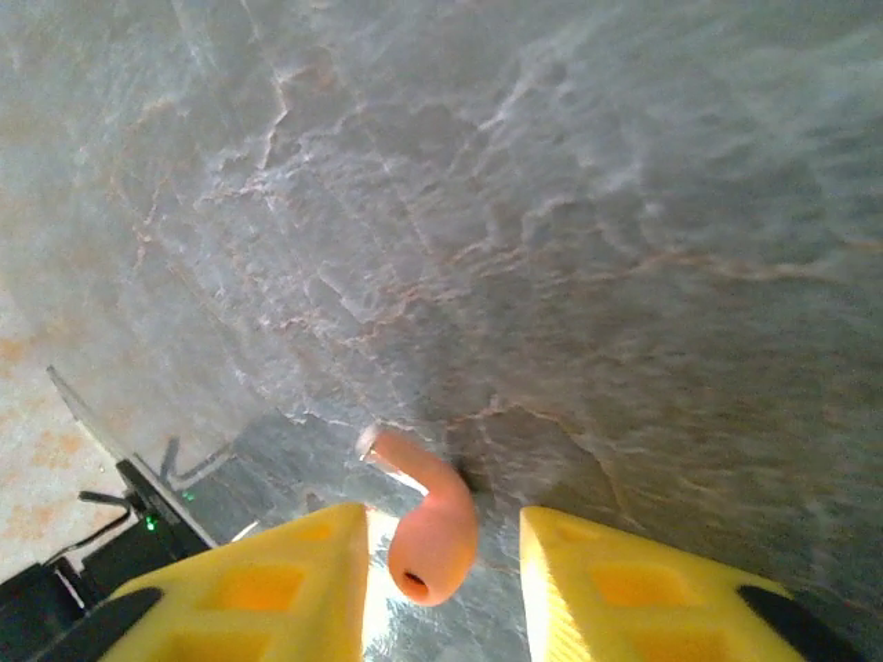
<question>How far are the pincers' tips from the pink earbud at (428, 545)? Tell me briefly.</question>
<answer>The distance separating the pink earbud at (428, 545) from the fingertips is 0.6cm.</answer>
